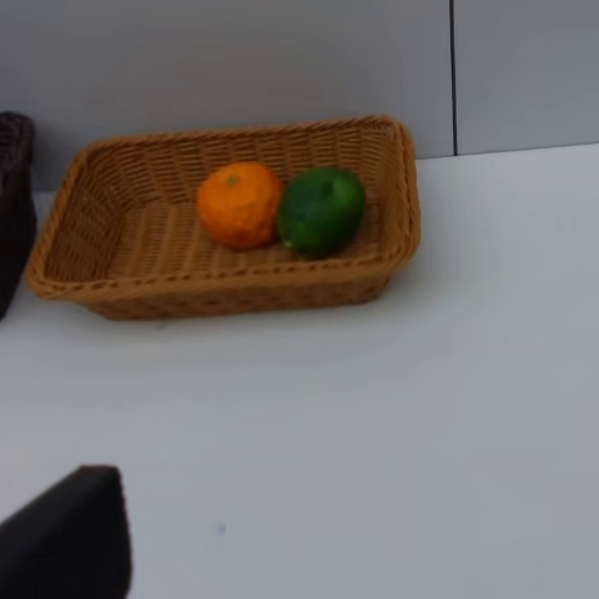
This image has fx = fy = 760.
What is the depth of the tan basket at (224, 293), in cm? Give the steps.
Real size ≈ 29.5 cm
Edges: (39, 237), (418, 206)
Size in the image = √((418 − 39)² + (237 − 206)²) = 380 px
Distance = focal length × real size ÷ size in the image = 760 × 29.5 ÷ 380 = 59.0 cm
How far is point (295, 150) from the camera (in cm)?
68.0
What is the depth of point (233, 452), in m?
0.52
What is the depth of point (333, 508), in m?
0.48
